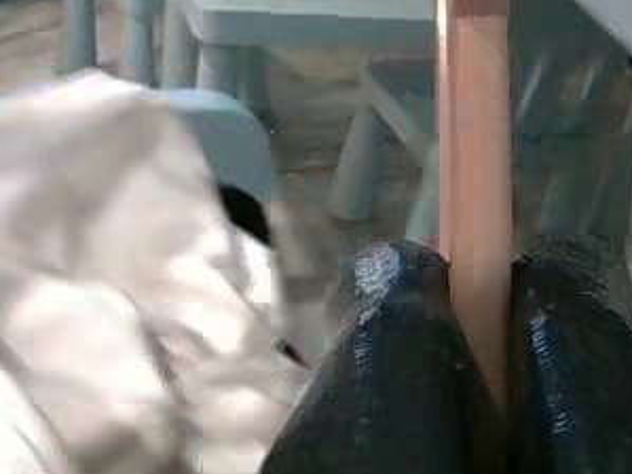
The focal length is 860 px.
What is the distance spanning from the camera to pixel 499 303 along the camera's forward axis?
8.4 centimetres

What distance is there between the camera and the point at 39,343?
0.865ft

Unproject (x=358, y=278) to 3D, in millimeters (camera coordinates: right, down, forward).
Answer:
(4, 4, 86)

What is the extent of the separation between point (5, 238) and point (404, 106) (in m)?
0.982

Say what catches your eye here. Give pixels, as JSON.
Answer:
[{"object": "thin pink hanger rod", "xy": [470, 1]}]

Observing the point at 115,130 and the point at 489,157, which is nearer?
the point at 489,157

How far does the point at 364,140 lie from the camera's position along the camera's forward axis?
1.371 metres

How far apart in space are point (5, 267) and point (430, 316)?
9.42 inches

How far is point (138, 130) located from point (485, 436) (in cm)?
27.3

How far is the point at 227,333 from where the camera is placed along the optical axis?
0.308 meters

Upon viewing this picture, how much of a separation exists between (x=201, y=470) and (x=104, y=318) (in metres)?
0.062

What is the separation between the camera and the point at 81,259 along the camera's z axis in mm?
311

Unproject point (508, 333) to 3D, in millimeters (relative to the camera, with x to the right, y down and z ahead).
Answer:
(18, 9, 81)

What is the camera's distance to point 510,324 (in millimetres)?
80

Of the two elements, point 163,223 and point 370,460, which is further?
point 163,223

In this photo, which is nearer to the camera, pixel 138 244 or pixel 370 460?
pixel 370 460

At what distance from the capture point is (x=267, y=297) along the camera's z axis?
32.4 centimetres

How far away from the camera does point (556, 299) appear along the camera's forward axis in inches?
2.91
